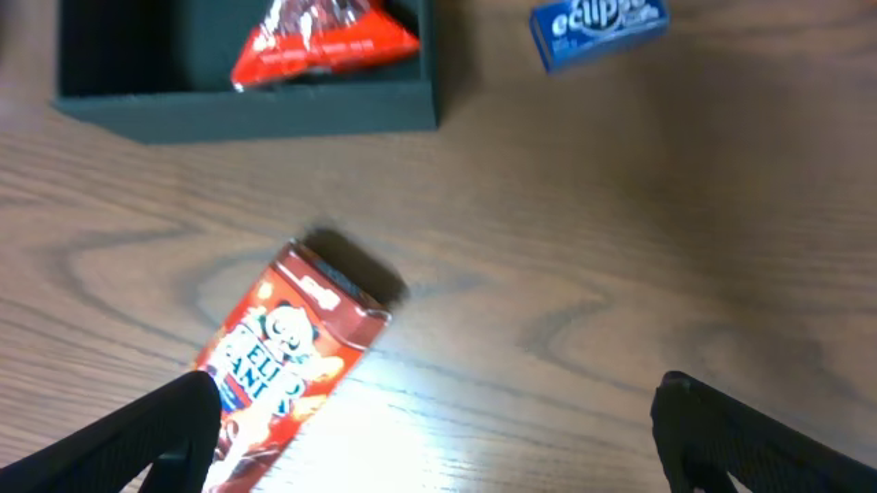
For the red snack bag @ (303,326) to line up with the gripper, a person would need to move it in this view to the right.
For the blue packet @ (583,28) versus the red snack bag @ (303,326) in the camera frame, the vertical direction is up.
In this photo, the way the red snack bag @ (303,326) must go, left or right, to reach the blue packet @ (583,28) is right.
